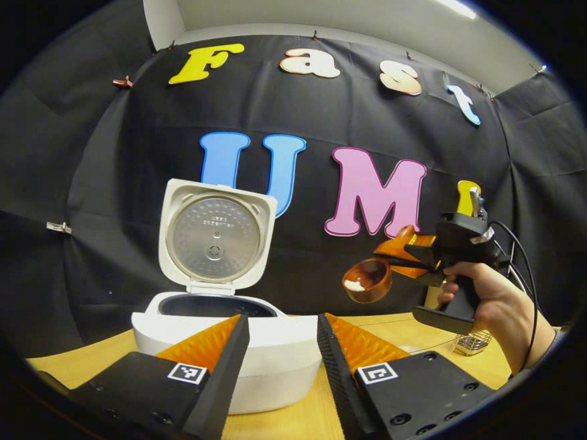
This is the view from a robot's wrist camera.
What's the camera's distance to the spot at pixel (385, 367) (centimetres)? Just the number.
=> 6.3
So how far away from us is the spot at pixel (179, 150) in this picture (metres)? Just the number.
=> 0.594
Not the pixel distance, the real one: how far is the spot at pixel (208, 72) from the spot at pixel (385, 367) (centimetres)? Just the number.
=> 97.1
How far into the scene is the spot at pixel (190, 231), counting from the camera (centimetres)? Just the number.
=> 39.2
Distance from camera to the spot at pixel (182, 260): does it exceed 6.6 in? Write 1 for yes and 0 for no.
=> 1
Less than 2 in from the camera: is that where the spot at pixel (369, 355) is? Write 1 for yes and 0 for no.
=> 0
